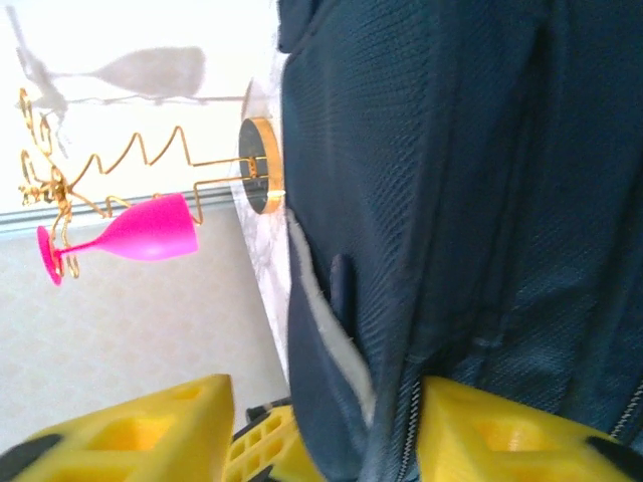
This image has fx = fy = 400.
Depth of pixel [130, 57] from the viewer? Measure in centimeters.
The depth is 51.7 centimeters.
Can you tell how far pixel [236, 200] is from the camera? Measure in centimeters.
It's 86.6 centimeters away.
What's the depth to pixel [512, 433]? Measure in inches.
I'd say 2.8 inches.
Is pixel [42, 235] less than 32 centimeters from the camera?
no
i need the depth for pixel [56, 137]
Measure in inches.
23.7 inches.
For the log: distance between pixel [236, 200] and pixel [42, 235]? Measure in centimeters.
It's about 44.6 centimeters.
